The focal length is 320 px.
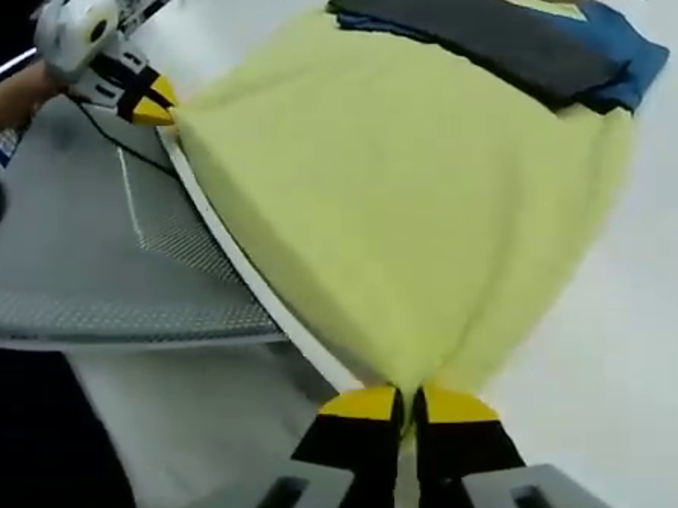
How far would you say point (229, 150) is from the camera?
211mm

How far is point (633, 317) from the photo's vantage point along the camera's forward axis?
0.103m

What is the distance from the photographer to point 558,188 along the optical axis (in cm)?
13.0

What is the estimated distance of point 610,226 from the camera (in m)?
0.121

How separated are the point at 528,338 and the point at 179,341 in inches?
6.54

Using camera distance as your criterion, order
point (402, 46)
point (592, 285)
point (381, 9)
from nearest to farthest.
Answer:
point (592, 285)
point (402, 46)
point (381, 9)

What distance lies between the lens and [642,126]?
0.415ft

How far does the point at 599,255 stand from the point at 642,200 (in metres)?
0.049

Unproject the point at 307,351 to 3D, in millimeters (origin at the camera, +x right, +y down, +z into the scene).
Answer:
(-18, 50, 161)

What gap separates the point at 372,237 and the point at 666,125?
22.1 cm

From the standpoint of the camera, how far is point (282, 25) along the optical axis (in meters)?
0.317

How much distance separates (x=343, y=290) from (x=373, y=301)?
0.59 inches

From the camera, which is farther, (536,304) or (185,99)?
(185,99)

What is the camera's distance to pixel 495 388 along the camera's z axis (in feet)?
0.396

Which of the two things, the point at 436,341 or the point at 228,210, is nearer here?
the point at 436,341

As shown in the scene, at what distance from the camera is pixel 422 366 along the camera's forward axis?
11.7cm

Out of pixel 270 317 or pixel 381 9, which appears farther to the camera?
pixel 381 9

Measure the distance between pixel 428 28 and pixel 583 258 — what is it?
0.221 m

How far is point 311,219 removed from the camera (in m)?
0.166

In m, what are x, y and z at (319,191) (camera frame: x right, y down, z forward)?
(-0.011, -0.034, 0.174)

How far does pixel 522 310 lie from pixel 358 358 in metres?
0.075

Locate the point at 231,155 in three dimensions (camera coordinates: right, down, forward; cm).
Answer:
(-7.8, -6.7, 20.8)

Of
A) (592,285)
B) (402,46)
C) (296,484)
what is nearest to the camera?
(296,484)
